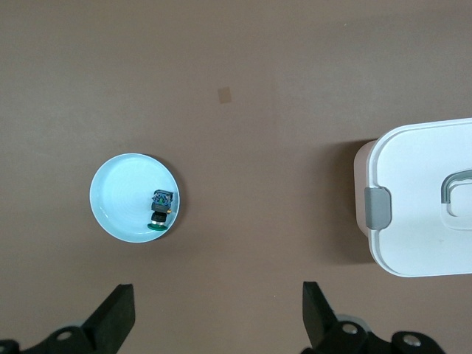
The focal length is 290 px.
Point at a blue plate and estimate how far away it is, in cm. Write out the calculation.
Position in the image: (125, 182)
Endpoints: (134, 153), (134, 242)
Size in the image = 242 - 153 = 89 px
Physical size: about 18.3 cm
Depth = focal length * physical size / size in the image = 290 * 18.3 / 89 = 59.6 cm
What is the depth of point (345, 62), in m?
0.55
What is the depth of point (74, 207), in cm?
60.3
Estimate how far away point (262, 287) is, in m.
0.61
